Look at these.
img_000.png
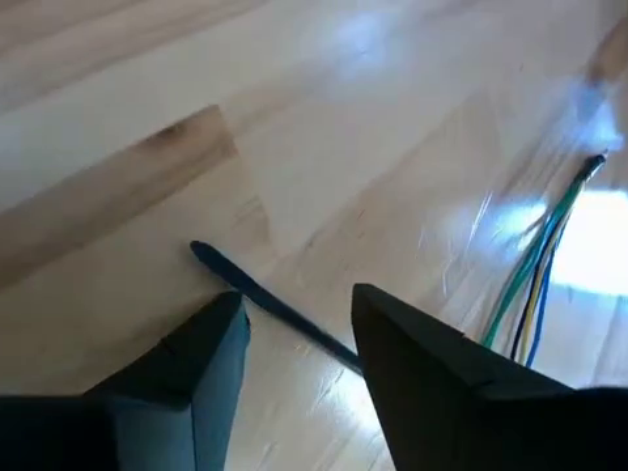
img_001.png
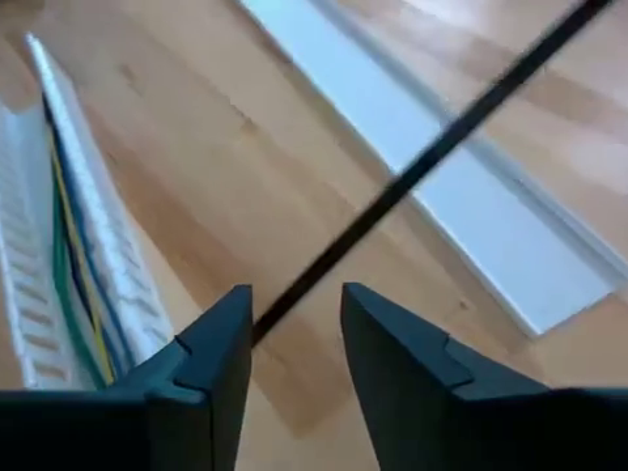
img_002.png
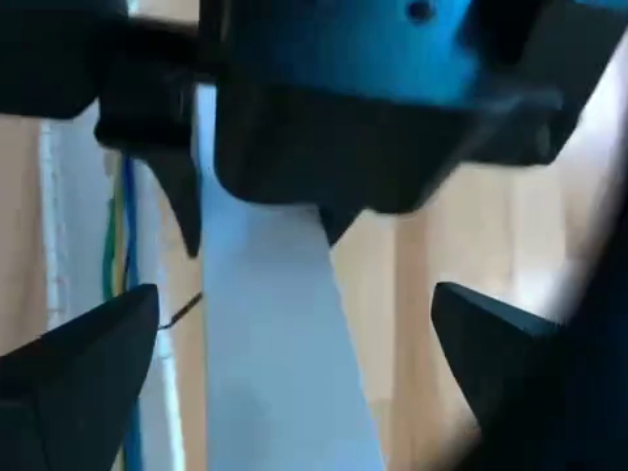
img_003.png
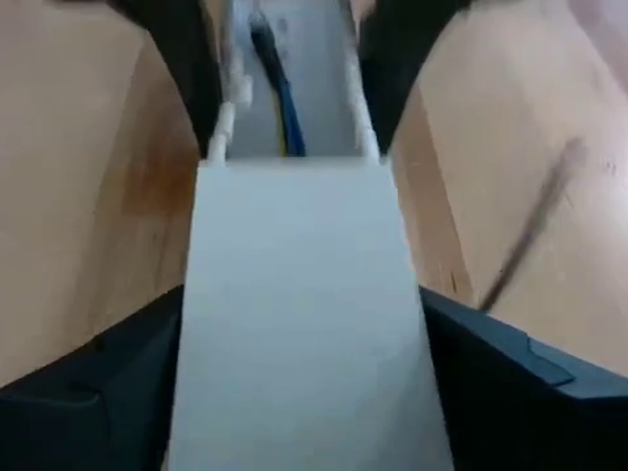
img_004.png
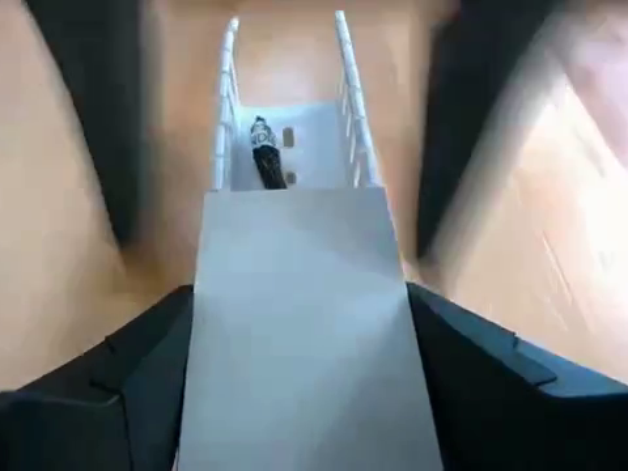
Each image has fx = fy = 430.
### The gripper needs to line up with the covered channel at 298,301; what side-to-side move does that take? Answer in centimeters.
left: 0.4

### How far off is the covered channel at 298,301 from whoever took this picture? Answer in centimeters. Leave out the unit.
9.3

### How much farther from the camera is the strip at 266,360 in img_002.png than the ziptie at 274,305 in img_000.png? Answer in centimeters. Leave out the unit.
2.3

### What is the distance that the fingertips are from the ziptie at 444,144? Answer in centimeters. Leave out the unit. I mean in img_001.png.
15.9

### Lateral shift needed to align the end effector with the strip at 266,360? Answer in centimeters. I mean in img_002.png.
left: 1.2

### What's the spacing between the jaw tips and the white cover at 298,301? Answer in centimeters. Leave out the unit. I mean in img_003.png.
1.8

